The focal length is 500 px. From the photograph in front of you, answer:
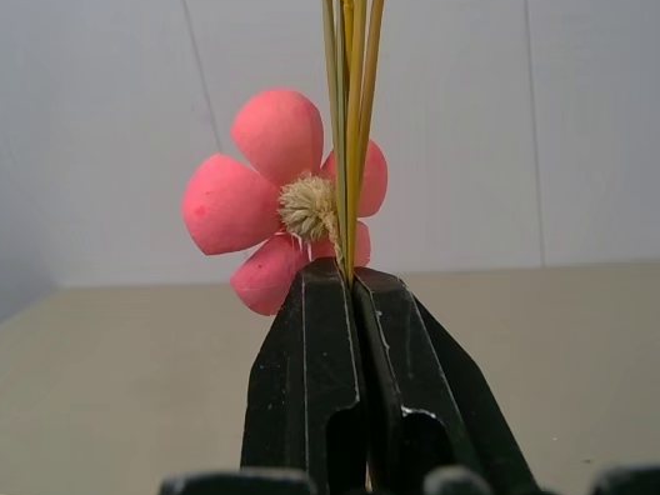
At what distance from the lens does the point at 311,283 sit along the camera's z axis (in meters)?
0.09

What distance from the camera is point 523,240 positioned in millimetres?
586

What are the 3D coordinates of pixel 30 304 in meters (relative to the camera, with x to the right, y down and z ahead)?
(-0.521, 0.100, 0.837)

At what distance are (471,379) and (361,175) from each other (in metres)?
0.05

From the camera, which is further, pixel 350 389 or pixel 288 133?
pixel 288 133

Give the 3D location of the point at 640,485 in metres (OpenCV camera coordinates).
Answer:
(0.028, 0.021, 0.047)

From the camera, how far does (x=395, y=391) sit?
0.06m

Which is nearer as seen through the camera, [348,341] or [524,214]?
[348,341]

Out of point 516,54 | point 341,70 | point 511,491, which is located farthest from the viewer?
point 516,54

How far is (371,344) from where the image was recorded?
6.9 centimetres

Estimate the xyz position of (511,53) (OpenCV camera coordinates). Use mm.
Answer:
(182, -195, 499)

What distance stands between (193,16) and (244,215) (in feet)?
1.82

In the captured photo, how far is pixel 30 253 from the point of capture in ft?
2.61

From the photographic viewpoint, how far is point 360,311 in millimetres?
81

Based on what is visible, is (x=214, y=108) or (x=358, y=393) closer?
(x=358, y=393)

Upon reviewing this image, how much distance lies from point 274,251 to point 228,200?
18mm

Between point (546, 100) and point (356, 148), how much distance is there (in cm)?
48.7

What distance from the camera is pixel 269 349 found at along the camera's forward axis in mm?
69

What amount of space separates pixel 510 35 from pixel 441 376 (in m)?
0.51

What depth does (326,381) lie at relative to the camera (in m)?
0.06

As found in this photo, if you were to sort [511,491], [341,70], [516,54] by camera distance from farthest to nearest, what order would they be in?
[516,54], [341,70], [511,491]

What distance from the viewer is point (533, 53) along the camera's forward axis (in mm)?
496

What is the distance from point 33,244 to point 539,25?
2.572ft
